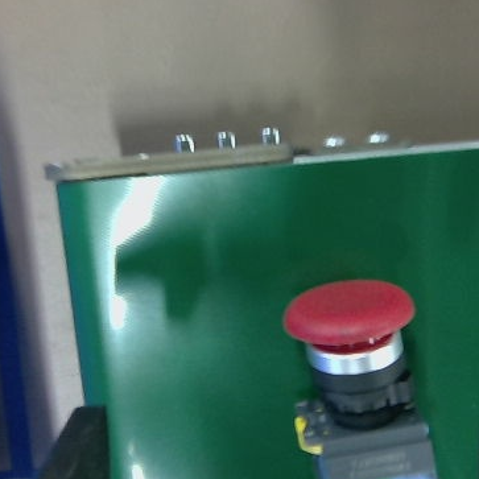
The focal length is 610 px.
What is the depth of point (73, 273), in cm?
20.4
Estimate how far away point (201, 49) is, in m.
0.263
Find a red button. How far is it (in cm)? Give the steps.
Location: (356, 313)
Endpoints: (285, 313), (413, 313)
Apparent size = 413 − 285 = 128 px
Real size ≈ 4.3 cm
Distance = focal length × real size ÷ apparent size = 610 × 4.3 ÷ 128 = 20.5 cm
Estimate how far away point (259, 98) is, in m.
0.266
